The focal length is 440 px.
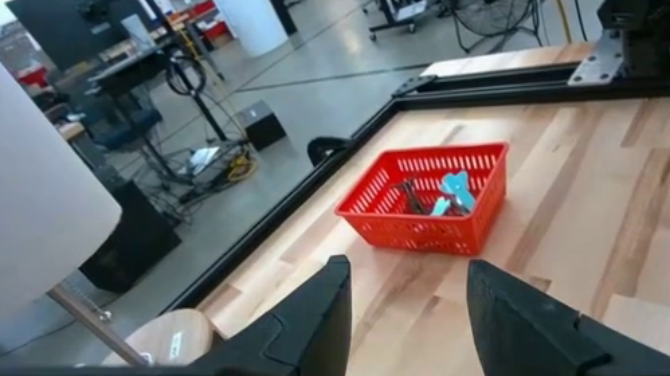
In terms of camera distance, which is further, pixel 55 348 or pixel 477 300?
pixel 55 348

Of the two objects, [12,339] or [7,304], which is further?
[12,339]

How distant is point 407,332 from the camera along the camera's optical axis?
1.143ft

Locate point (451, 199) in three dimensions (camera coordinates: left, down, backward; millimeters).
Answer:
(-110, 11, -402)

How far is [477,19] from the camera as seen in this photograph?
3.332 m

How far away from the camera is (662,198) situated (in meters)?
0.337

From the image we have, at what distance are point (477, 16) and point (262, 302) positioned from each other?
342.9 centimetres

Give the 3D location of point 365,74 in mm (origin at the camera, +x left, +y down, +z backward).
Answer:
(-262, -932, -3605)

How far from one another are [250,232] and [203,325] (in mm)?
164

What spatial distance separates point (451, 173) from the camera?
0.453 metres

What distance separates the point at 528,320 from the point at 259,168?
293.3 centimetres

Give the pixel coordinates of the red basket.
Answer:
(427, 200)

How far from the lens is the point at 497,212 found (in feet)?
1.346

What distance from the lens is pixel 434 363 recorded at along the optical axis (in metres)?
0.313

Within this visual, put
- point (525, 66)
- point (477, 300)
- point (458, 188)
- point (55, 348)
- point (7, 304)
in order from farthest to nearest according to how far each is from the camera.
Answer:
point (55, 348) > point (525, 66) > point (458, 188) > point (7, 304) > point (477, 300)

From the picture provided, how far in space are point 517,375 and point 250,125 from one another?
10.364 ft

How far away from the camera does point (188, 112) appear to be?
13.913 feet

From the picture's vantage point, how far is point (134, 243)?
2.347 m
